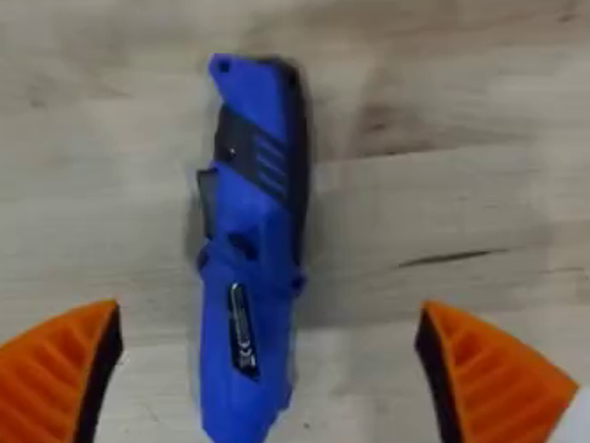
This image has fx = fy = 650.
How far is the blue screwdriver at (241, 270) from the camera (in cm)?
32.8
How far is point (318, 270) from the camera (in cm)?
35.8
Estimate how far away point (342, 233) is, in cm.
35.3
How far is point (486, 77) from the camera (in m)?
0.335
